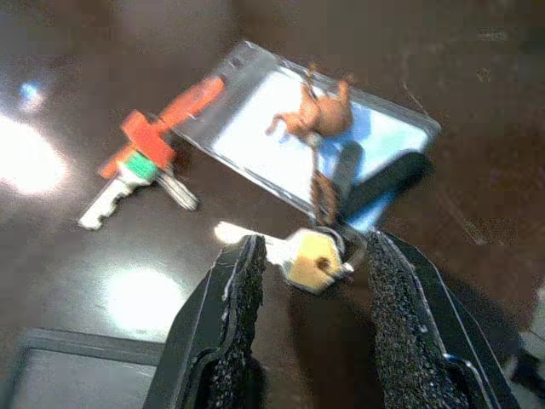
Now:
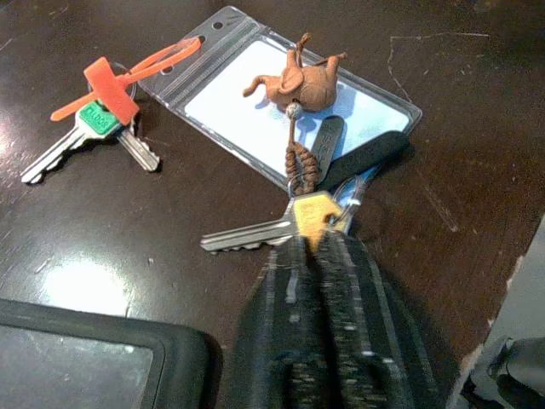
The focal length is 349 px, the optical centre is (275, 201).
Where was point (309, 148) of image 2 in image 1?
[330, 177]
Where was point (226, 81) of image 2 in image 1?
[248, 116]
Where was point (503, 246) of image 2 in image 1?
[533, 256]
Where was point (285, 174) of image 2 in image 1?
[310, 202]
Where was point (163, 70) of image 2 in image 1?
[192, 113]
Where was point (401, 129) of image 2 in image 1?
[419, 147]
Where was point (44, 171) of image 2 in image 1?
[100, 218]
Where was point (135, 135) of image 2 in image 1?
[173, 176]
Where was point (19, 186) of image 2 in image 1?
[82, 232]
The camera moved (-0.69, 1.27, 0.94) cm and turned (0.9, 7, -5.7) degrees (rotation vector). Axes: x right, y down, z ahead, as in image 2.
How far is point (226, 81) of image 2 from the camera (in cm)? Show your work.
Same point in image 1: (248, 116)
Lens distortion: small
Corrected for the turn = (248, 116) rotated by (-0.9, -7, 5.7) degrees = (213, 116)
Disparity in y = 116 - 81 = 35 px
Pixels from centre = 116 - 201 = -85 px
Depth = (focal length · move down - pixels from centre · move ahead) / disparity = (349 · 1.27 - (-85) · 0.94) / 35 = (443.23 - (-79.9)) / 35 = 523.13 / 35 = 14.9 cm
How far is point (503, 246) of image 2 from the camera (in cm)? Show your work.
Same point in image 1: (533, 256)
Lens distortion: small
Corrected for the turn = (533, 256) rotated by (-0.9, -7, 5.7) degrees = (467, 279)
Disparity in x = 467 - 503 = -36 px
Pixels from centre = 467 - 275 = 192 px
Depth = (focal length · move right - pixels from centre · move ahead) / disparity = (349 · (-0.69) - 192 · 0.94) / (-36) = (-240.81 - 180.48) / (-36) = -421.29 / (-36) = 11.7 cm
